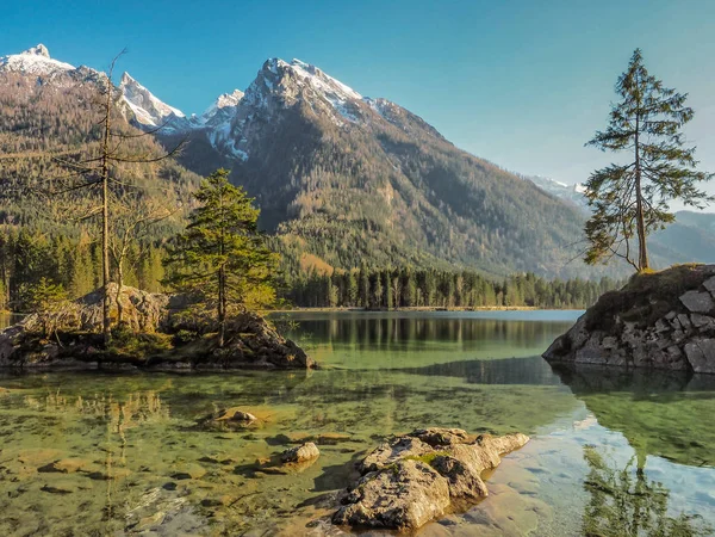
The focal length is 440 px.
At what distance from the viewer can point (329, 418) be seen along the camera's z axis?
1694cm

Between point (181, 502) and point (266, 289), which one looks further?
point (266, 289)

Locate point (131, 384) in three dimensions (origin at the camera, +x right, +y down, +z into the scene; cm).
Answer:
(-1231, 633, 2409)

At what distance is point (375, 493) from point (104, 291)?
94.6 feet

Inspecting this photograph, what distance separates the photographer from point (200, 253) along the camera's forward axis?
30.4 m

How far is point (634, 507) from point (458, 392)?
13663 millimetres

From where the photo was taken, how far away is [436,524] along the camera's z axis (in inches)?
317

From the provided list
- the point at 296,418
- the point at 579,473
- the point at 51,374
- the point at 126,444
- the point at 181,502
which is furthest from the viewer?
the point at 51,374

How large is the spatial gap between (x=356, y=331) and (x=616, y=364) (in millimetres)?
42695

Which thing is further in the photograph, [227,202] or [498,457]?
[227,202]

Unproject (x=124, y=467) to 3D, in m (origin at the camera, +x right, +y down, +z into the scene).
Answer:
(-5.95, 5.07, 11.29)

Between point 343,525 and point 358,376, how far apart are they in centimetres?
1964

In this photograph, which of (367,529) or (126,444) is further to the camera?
(126,444)

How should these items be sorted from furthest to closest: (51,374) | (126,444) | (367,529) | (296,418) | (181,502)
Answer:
(51,374)
(296,418)
(126,444)
(181,502)
(367,529)

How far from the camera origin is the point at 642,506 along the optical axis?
902cm

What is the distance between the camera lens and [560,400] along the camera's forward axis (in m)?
20.4

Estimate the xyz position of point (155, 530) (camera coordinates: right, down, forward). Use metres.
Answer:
(-3.65, 4.73, 7.99)

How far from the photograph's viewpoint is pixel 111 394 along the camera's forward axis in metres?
21.4

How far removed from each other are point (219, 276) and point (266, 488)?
23526 mm

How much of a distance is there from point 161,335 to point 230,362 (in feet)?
19.5

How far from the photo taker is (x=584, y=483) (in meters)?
10.3

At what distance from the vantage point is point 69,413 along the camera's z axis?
17.2 meters

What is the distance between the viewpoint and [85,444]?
1325 cm
